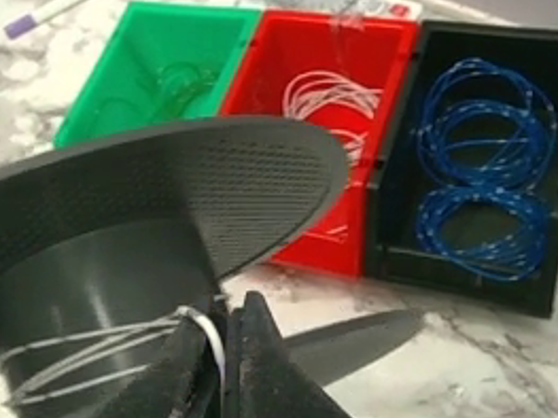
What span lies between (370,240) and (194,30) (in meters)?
0.24

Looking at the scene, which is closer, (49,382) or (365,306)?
(49,382)

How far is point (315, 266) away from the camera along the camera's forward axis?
555 millimetres

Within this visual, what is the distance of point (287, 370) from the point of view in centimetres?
10.3

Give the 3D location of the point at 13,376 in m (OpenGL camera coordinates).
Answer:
(-0.085, -0.054, -0.267)

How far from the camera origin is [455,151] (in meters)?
0.60

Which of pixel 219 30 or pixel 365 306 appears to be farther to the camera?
pixel 219 30

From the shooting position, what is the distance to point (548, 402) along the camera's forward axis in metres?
0.50

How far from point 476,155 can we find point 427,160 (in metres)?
0.04

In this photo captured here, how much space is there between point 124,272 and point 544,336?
1.127 feet

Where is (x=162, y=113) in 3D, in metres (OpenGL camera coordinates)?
(-0.098, 0.081, -0.701)

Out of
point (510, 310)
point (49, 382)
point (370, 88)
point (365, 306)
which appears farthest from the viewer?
point (370, 88)

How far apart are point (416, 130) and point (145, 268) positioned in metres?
0.34

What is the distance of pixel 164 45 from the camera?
68.2 centimetres

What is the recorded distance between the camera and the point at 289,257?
562 mm

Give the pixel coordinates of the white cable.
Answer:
[202, 321]

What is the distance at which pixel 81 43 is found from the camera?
2.576ft

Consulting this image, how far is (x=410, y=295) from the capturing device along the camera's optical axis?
55.9 centimetres
